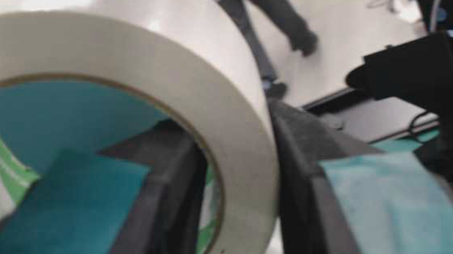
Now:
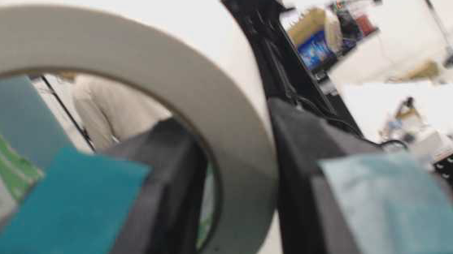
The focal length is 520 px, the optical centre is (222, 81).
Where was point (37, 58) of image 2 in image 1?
moved
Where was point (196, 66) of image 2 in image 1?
moved
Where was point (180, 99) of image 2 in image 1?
moved
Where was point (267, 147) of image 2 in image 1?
moved
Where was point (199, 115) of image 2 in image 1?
moved
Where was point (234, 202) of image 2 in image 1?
moved
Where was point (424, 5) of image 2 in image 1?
out of view
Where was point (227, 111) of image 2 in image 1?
moved
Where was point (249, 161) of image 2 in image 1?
moved
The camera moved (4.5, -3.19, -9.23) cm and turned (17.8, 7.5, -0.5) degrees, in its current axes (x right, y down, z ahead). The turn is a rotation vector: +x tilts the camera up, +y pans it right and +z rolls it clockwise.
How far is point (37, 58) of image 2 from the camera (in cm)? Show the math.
In image 1: it moved, so can't triangulate
Depth ≈ 10.2 cm
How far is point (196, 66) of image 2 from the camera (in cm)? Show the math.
In image 1: it moved, so can't triangulate
Depth ≈ 10.5 cm
